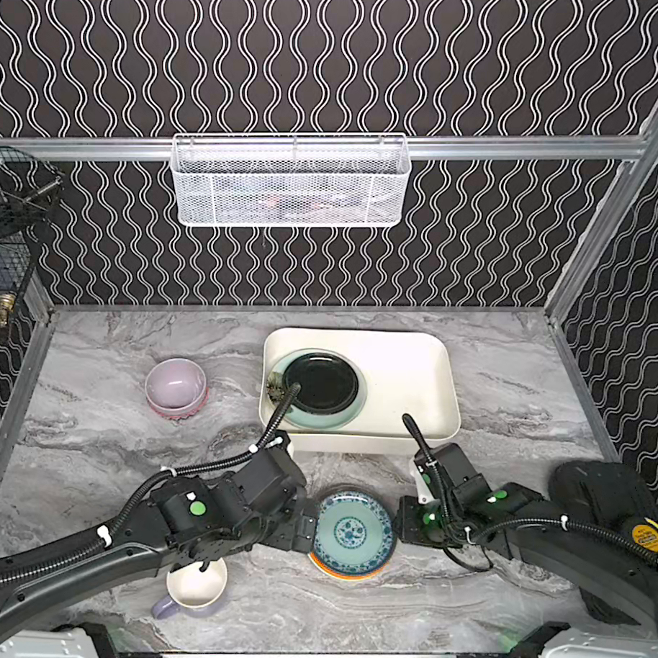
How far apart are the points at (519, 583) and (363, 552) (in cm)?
24.9
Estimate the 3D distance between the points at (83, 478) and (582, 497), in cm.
85.2
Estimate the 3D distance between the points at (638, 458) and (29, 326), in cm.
127.9
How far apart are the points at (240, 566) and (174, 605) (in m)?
0.139
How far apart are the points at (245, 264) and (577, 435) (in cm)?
74.8
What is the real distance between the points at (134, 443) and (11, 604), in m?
0.582
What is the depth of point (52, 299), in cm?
125.4
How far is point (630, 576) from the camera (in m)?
0.486
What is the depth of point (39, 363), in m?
1.141
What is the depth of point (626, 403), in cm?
102.4
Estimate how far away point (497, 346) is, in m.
1.167
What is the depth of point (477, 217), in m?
1.088
